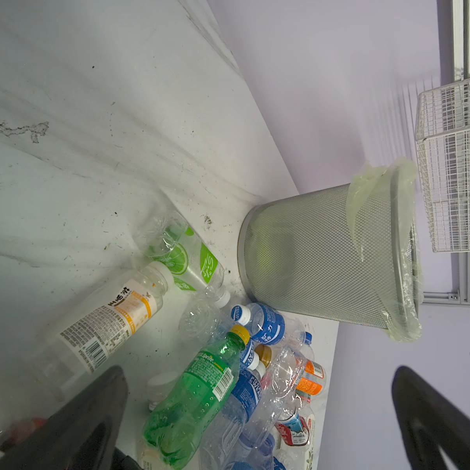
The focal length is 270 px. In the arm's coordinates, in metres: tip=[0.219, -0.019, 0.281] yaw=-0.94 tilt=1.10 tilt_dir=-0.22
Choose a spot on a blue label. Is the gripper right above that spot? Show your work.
Blue label: pixel (270, 335)
Spot straight below the gripper: (14, 320)
Gap right in the image ≈ 0.347 m
Gap up in the image ≈ -0.062 m
Image right, in the arm's axes = (cos(yaw), sin(yaw)) = (cos(-0.94), sin(-0.94)) = (0.590, -0.808)
Image up, in the arm's axes = (-sin(yaw), cos(yaw)) = (0.808, 0.590)
Move = gap right × image right + gap up × image up = 0.347 × (0.590, -0.808) + (-0.062) × (0.808, 0.590) = (0.155, -0.317) m
Target = tip + move = (0.219, -0.019) + (0.155, -0.317) = (0.374, -0.336) m
Length of the move = √(0.155² + (-0.317)²) = 0.353 m
Lined up (within 0.02 m)? 0.353 ≥ 0.02, so no
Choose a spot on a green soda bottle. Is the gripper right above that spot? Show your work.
Green soda bottle: pixel (178, 422)
Spot straight below the gripper: (14, 320)
Gap right in the image ≈ 0.125 m
Gap up in the image ≈ -0.106 m
Image right, in the arm's axes = (cos(yaw), sin(yaw)) = (cos(-0.94), sin(-0.94)) = (0.590, -0.808)
Image up, in the arm's axes = (-sin(yaw), cos(yaw)) = (0.808, 0.590)
Move = gap right × image right + gap up × image up = 0.125 × (0.590, -0.808) + (-0.106) × (0.808, 0.590) = (-0.012, -0.164) m
Target = tip + move = (0.219, -0.019) + (-0.012, -0.164) = (0.207, -0.183) m
Length of the move = √((-0.012)² + (-0.164)²) = 0.164 m
Lined up (within 0.02 m)? 0.164 ≥ 0.02, so no
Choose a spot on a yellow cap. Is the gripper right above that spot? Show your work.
Yellow cap: pixel (238, 328)
Spot straight below the gripper: (14, 320)
Gap right in the image ≈ 0.226 m
Gap up in the image ≈ -0.031 m
Image right, in the arm's axes = (cos(yaw), sin(yaw)) = (cos(-0.94), sin(-0.94)) = (0.590, -0.808)
Image up, in the arm's axes = (-sin(yaw), cos(yaw)) = (0.808, 0.590)
Move = gap right × image right + gap up × image up = 0.226 × (0.590, -0.808) + (-0.031) × (0.808, 0.590) = (0.108, -0.201) m
Target = tip + move = (0.219, -0.019) + (0.108, -0.201) = (0.327, -0.220) m
Length of the move = √(0.108² + (-0.201)²) = 0.228 m
Lined up (within 0.02 m)? 0.228 ≥ 0.02, so no
